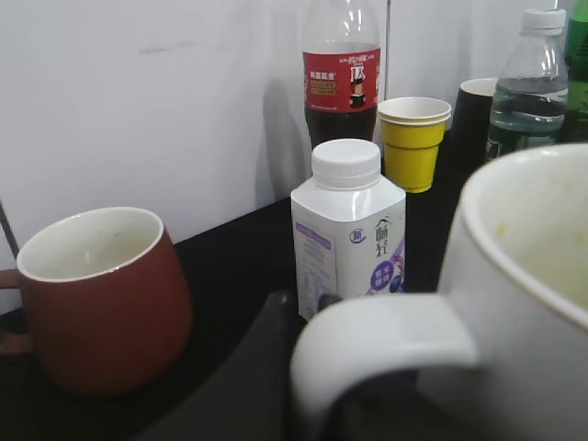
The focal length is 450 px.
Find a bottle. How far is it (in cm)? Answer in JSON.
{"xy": [340, 31], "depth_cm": 34.0}
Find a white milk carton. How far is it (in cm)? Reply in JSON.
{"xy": [347, 209], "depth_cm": 24.9}
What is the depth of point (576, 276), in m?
0.11
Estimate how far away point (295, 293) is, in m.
0.33
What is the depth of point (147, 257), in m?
0.24
